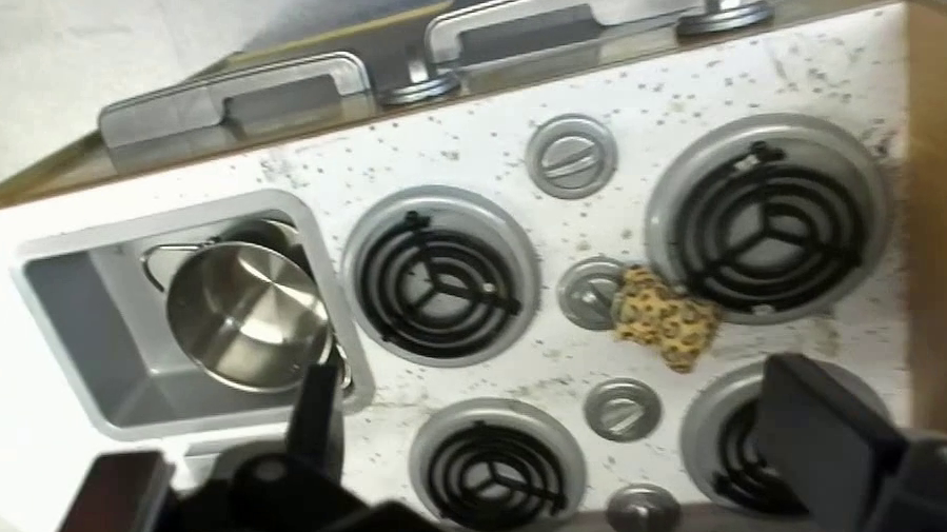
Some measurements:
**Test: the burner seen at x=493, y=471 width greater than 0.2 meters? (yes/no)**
No

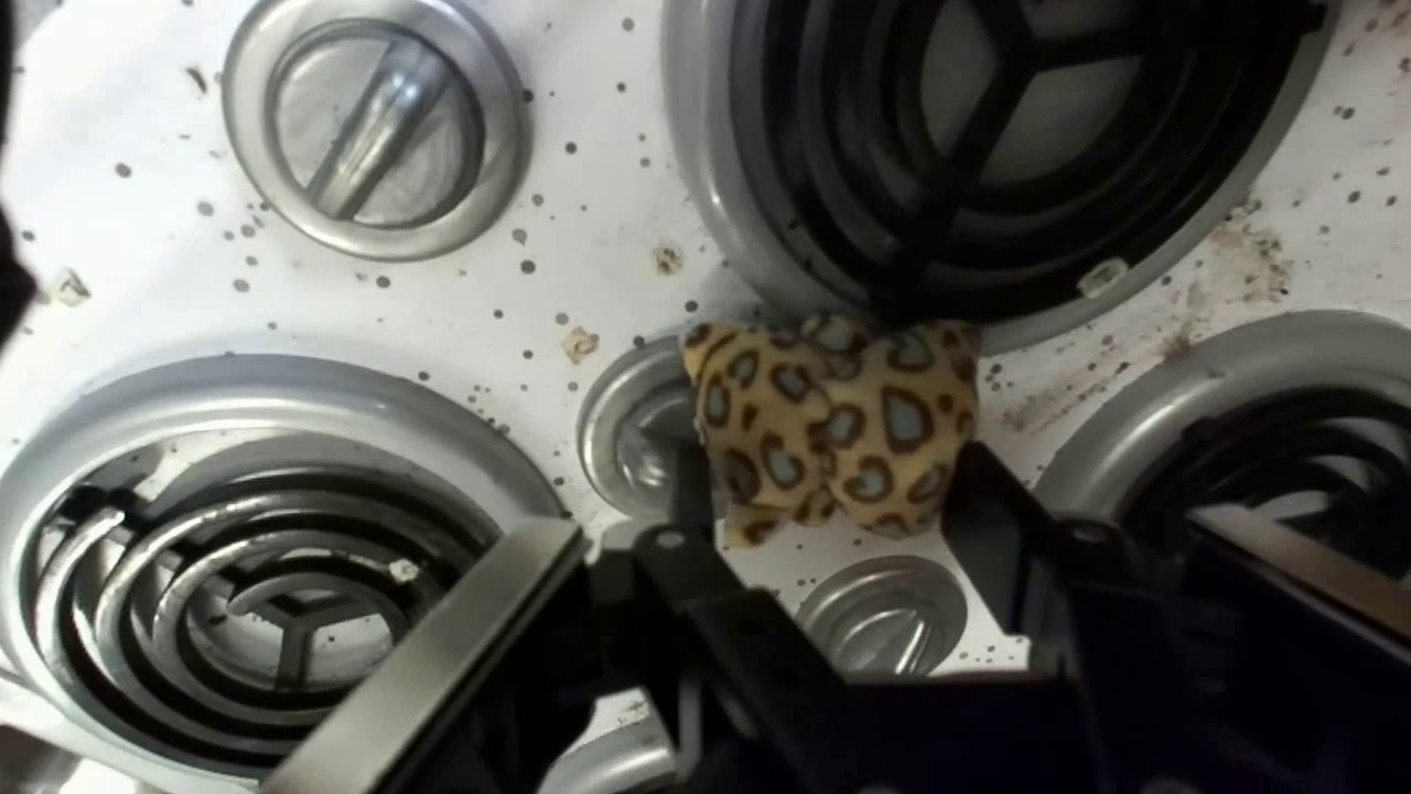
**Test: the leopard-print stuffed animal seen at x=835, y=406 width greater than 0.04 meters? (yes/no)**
Yes

